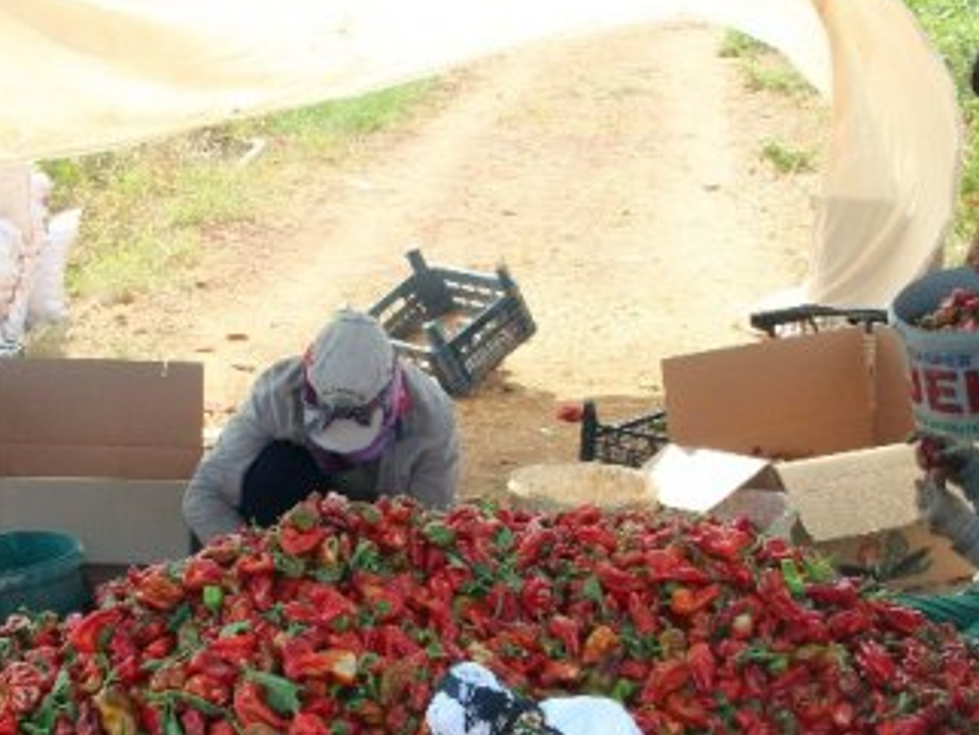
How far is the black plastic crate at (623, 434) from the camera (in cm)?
862.1
